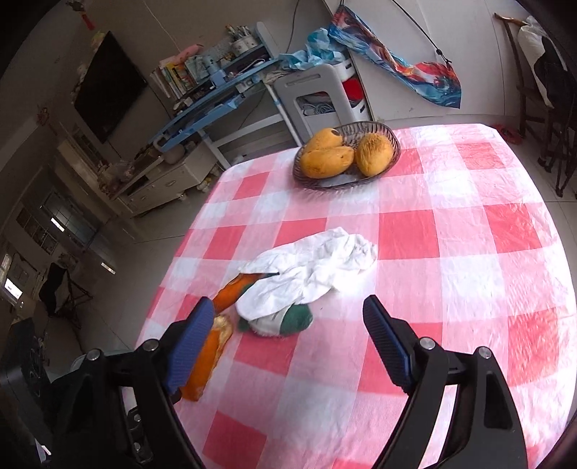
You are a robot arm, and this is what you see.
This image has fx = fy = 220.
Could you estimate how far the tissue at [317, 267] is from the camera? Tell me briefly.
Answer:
It's about 7.3 inches away.
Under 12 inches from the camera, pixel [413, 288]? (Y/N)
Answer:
Y
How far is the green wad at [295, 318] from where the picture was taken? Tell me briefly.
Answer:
About 6.3 inches from the camera.
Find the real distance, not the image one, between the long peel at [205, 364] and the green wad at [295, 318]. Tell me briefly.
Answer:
Just about 3.8 inches.
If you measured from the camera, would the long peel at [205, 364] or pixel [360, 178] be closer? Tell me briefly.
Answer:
The long peel at [205, 364] is closest.
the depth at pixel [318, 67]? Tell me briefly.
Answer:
28.1 inches from the camera.
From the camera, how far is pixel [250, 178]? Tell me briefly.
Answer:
I'd estimate 14.1 inches.
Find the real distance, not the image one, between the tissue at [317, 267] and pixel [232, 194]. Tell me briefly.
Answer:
I'd say 9.0 inches.
